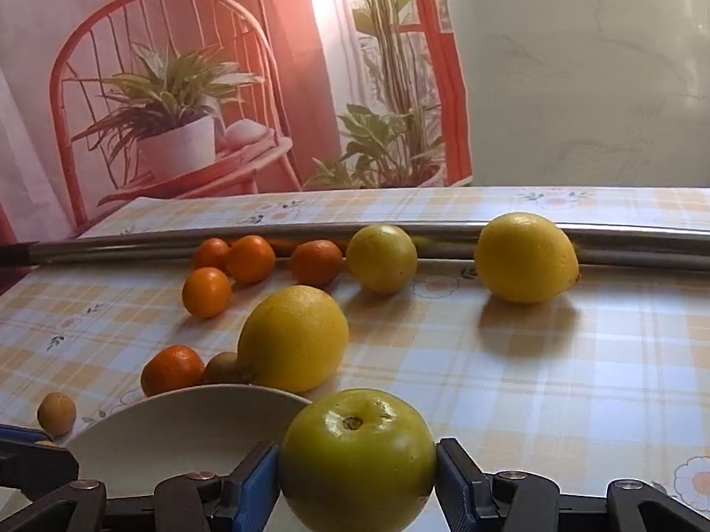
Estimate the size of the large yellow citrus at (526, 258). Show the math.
Real span ≈ 5.3 cm
Endpoints: (526, 213), (526, 303)
Apparent span = 303 - 213 = 90 px
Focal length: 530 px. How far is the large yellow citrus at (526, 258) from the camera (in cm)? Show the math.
Depth = focal length × real span / apparent span = 530 × 5.3 / 90 = 31.2 cm
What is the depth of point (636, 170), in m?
1.239
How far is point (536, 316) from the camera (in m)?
0.301
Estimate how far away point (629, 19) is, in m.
1.022
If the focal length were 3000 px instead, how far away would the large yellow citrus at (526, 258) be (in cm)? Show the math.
Depth = focal length × real span / apparent span = 3000 × 5.3 / 90 = 176.7 cm
